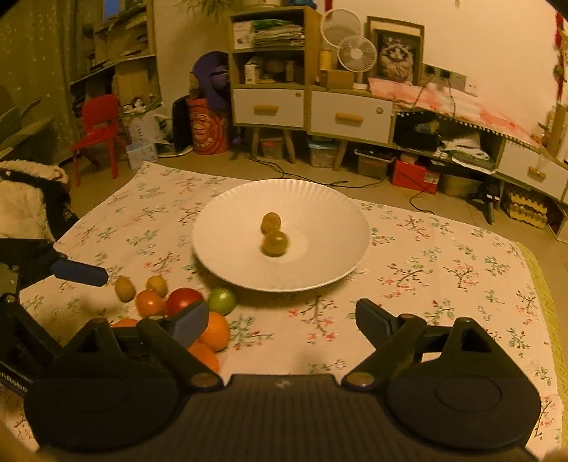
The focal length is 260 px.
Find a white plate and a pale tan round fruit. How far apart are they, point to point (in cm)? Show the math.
White plate: at (326, 228), depth ≈ 33.9 cm
Pale tan round fruit: at (125, 289), depth ≈ 26.3 cm
Gap across the image ≈ 24.9 cm
Depth gap = 33.9 - 26.3 = 7.6 cm
Distance = √(gap across the image² + depth gap²) = √(24.9² + 7.6²) = 26.0 cm
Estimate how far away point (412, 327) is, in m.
0.086
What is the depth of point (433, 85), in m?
0.973
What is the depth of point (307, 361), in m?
0.217
